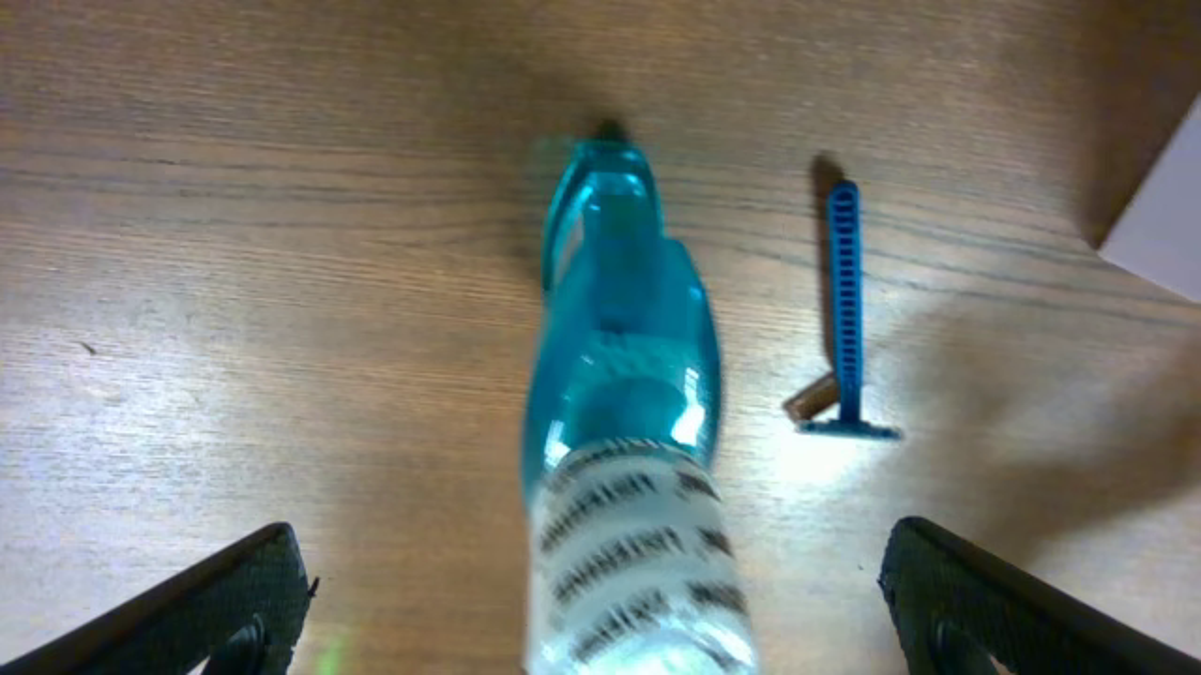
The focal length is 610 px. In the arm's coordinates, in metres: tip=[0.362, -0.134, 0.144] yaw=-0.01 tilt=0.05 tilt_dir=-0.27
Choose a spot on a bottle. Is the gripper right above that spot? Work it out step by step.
Bottle: pixel (635, 593)
Where the gripper would land: (584, 243)
Gap right in the image ≈ 0.004 m
Gap up in the image ≈ 0.011 m, ignoring height (the point only appears below the landing spot because of the viewpoint)
Image right, in the arm's axes = (cos(yaw), sin(yaw)) = (cos(-0.01), sin(-0.01)) = (1.000, -0.010)
Image up, in the arm's axes = (-sin(yaw), cos(yaw)) = (0.010, 1.000)
Move = gap right · image right + gap up · image up = 0.004 · (1.000, -0.010) + 0.011 · (0.010, 1.000) = (0.004, 0.011) m
Goal = tip + move = (0.362, -0.134) + (0.004, 0.011) = (0.366, -0.123) m
Distance to move = √(0.004² + 0.011²) = 0.012 m
Lined up (within 0.02 m)? 0.012 < 0.02, so yes
